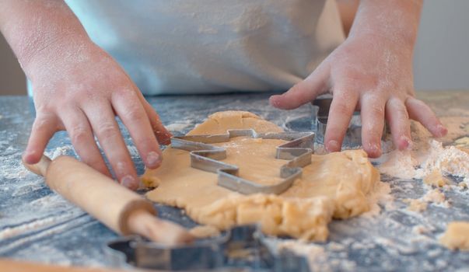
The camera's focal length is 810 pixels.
Measured from the camera, the farther of the dough scrap at (261, 165) and the wooden rolling pin is the dough scrap.
The metal cookie cutter at (230, 171) and point (187, 5) differ in depth, and the closer of them is the metal cookie cutter at (230, 171).
Of point (108, 200) and point (41, 115), the shallower in depth is point (108, 200).
In the real scene, the metal cookie cutter at (230, 171) and the wooden rolling pin at (107, 200) are separated by 8.9 cm, point to point.
The real-world distance between point (187, 5) and the dough scrap at (261, 165) is approximately 28.1 cm.
Looking through the camera, point (393, 192) is about 57.0 cm away.
Point (41, 115) lies at a distance from point (393, 192) of about 26.2 cm.
